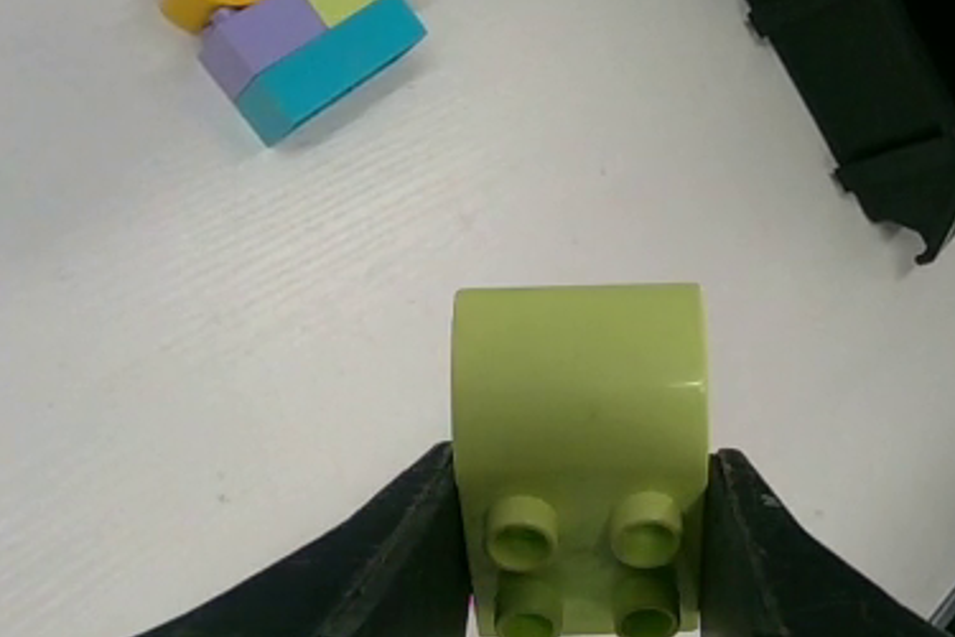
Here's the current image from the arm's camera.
A grasp on the lime green lego requires a jaw opening of about 3.1 centimetres.
The estimate for the length of the lime green lego is 4.8 centimetres.
The image puts the lime green lego at a depth of 12.0 centimetres.
